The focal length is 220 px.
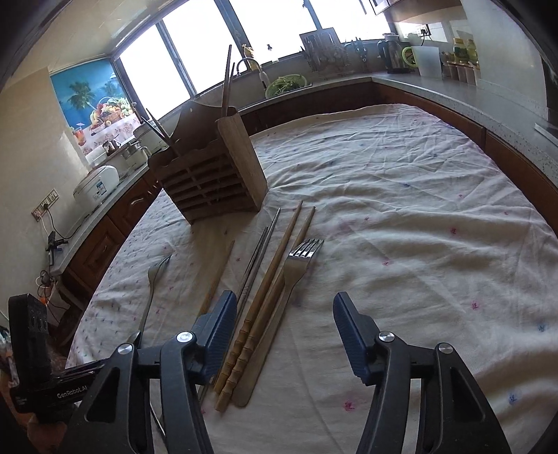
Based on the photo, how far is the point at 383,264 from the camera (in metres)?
0.17

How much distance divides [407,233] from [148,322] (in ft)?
1.01

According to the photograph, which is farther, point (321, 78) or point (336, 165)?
point (321, 78)

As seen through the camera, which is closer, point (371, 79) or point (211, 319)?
point (211, 319)

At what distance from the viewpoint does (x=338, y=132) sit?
416 mm

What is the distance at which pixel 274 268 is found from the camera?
21.0 cm

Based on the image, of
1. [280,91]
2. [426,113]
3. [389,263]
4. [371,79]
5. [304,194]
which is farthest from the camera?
[280,91]

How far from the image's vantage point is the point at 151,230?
0.40 metres

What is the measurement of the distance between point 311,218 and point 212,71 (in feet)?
6.79

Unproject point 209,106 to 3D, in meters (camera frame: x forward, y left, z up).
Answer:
(0.254, 0.107, 0.192)

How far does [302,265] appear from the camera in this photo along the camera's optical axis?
0.19 meters

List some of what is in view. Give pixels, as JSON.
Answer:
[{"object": "counter", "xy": [435, 82]}, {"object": "rice cooker", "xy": [95, 184]}, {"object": "green-rimmed jug", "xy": [425, 59]}, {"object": "windows", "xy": [195, 56]}]

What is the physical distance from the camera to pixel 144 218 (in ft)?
1.62

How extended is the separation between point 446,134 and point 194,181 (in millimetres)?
446

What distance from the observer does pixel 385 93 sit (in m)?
0.76

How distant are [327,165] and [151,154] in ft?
5.13

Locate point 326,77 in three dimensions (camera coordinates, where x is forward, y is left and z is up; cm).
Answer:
(117.9, -30.7, 115.0)

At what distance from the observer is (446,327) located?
11.0 cm
